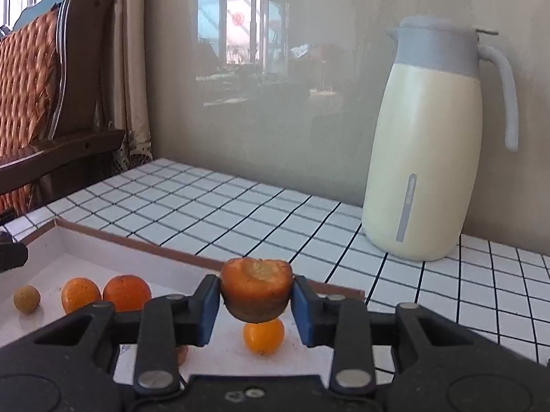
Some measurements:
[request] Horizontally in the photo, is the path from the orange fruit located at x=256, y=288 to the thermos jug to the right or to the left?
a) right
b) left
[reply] a) right
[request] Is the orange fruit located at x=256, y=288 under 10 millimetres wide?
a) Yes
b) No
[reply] b) No
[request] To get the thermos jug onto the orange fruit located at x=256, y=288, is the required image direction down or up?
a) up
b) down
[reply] b) down
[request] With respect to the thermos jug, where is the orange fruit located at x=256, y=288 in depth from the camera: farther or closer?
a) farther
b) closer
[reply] b) closer
